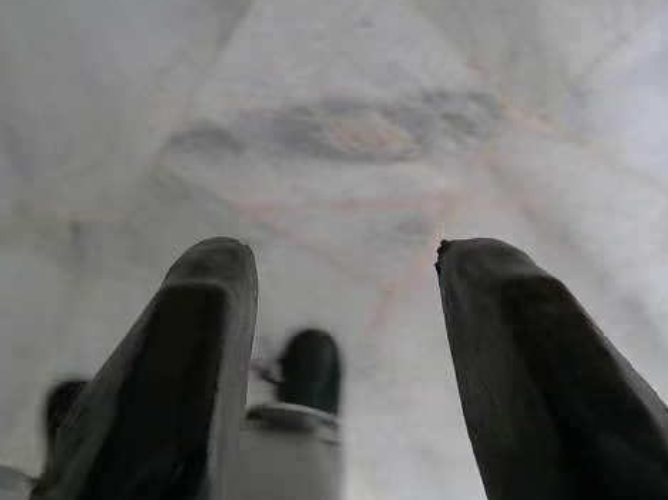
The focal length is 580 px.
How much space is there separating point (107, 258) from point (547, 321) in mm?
679

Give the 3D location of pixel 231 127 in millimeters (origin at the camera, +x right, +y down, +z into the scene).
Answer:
(-121, -145, 673)

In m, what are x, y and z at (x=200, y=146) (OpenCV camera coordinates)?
(-0.158, -0.123, 0.675)

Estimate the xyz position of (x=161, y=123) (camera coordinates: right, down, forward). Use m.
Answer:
(-0.206, -0.152, 0.680)

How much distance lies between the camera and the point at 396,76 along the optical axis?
0.660 metres

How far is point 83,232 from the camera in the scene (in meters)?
0.684

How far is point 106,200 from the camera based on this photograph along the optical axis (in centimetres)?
68.2

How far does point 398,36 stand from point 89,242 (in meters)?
0.439

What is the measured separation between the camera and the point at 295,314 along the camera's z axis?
2.175 ft

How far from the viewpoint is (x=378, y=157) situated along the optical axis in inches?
26.00

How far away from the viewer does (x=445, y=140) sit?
2.152ft

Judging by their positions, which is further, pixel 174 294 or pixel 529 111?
pixel 529 111

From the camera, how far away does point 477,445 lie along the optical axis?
0.082 m

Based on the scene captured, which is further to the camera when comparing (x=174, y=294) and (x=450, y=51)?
(x=450, y=51)

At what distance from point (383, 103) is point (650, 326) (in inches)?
15.22

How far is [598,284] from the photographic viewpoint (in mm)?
644

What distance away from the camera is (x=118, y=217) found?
2.232 ft

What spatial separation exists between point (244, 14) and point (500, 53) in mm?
306

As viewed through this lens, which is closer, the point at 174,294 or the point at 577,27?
the point at 174,294

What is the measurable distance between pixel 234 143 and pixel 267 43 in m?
0.125

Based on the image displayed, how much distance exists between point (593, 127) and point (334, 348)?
1.263 ft
